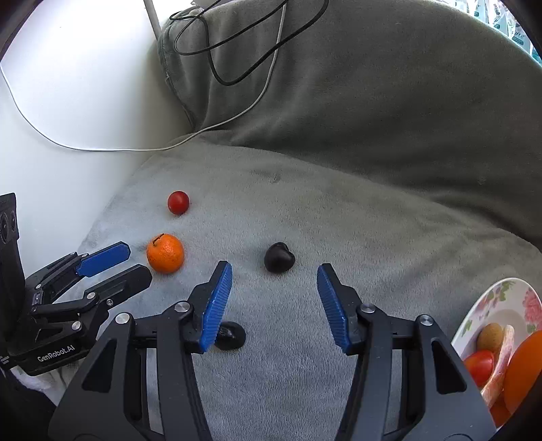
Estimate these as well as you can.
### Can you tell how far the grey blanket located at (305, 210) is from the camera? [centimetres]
19.0 cm

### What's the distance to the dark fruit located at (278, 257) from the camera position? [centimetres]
15.3 cm

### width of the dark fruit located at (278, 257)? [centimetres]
2.4 cm

